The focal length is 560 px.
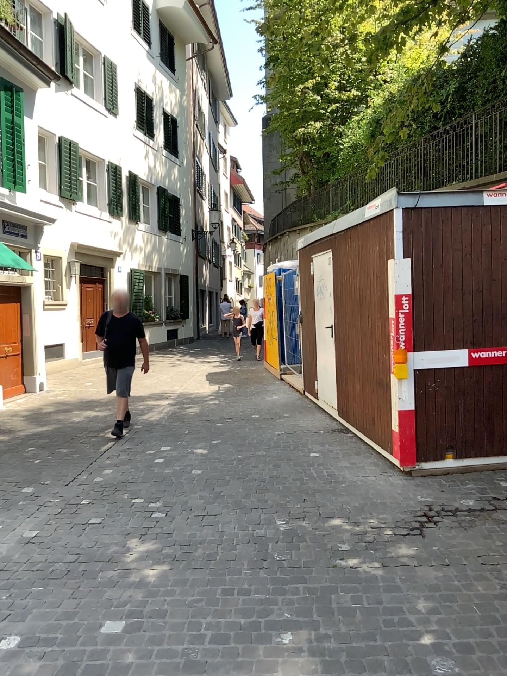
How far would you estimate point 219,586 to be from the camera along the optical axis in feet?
10.3

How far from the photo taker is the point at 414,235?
4875 millimetres

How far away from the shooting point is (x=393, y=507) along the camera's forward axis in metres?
4.19

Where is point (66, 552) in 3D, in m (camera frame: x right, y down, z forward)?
(-1.22, 1.40, 3.66)

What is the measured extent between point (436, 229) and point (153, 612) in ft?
12.1

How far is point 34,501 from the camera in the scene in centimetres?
457

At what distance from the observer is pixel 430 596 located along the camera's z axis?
294 centimetres

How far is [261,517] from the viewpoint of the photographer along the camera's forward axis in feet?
13.5

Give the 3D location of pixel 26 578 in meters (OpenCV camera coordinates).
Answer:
(-1.35, 1.44, 3.34)

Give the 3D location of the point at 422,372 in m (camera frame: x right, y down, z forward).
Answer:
(1.45, 0.31, 4.87)

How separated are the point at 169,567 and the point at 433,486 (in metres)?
2.32

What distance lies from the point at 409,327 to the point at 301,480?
1.62 meters

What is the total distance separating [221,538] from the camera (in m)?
3.77

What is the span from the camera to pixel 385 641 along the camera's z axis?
2590 millimetres

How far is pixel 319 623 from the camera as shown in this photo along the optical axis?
275cm
